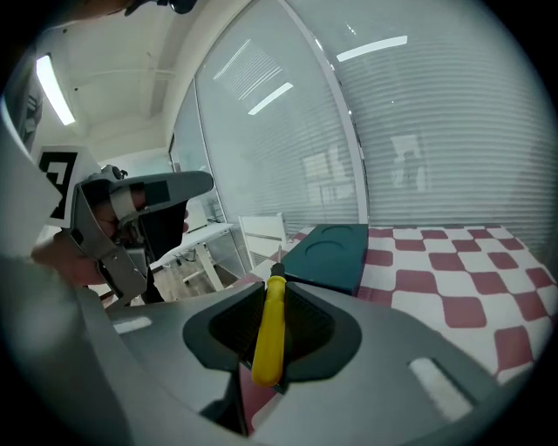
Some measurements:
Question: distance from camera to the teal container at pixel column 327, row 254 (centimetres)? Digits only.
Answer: 23.1

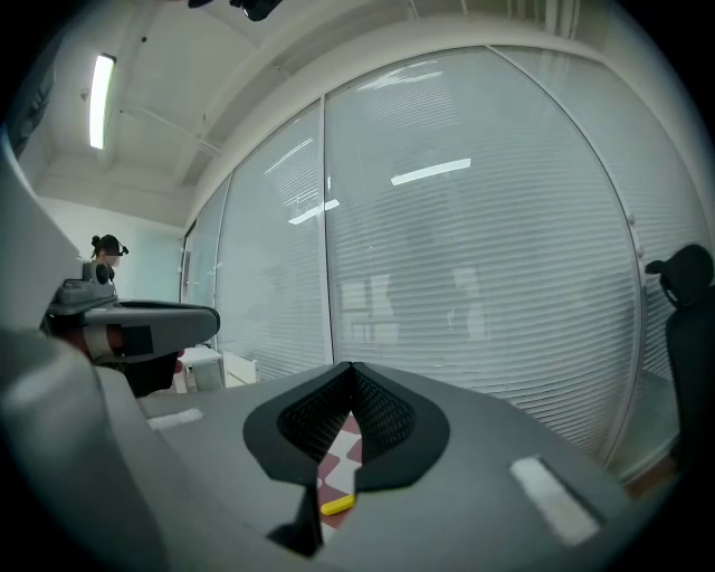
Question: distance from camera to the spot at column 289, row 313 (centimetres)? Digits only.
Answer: 64.7

